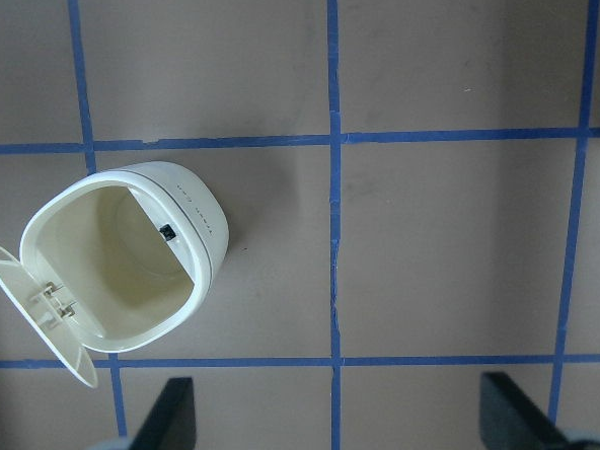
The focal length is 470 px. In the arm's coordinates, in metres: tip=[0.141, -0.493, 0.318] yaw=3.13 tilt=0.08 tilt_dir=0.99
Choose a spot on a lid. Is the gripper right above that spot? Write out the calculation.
Lid: pixel (34, 301)
Where the gripper would land: (324, 223)
Gap right in the picture ≈ -0.209 m
Gap up in the picture ≈ -0.027 m
Picture right, in the arm's axes = (cos(yaw), sin(yaw)) = (cos(3.13), sin(3.13)) = (-1.000, 0.012)
Picture up, in the arm's axes = (-sin(yaw), cos(yaw)) = (-0.012, -1.000)
Move = gap right × picture right + gap up × picture up = -0.209 × (-1.000, 0.012) + (-0.027) × (-0.012, -1.000) = (0.209, 0.024) m
Goal = tip + move = (0.141, -0.493) + (0.209, 0.024) = (0.350, -0.469) m
Distance to move = √(0.209² + 0.024²) = 0.210 m
Lined up (within 0.02 m)? 0.210 ≥ 0.02, so no
